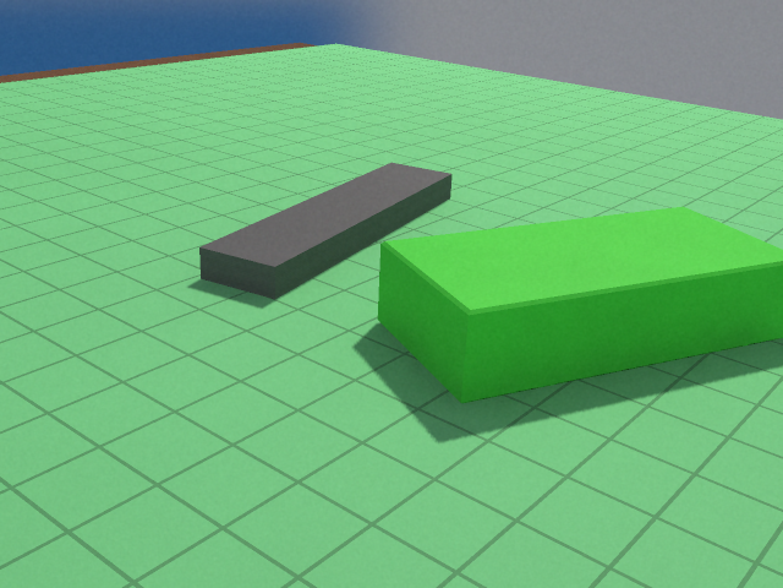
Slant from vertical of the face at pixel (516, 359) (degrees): 0 deg
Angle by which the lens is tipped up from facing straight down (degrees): 67 deg
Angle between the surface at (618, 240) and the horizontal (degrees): 0 deg
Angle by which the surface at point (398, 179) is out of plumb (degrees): 90 deg
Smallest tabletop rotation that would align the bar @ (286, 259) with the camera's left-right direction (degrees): 62 deg
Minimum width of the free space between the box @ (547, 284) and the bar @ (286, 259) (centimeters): 3.1 centimetres
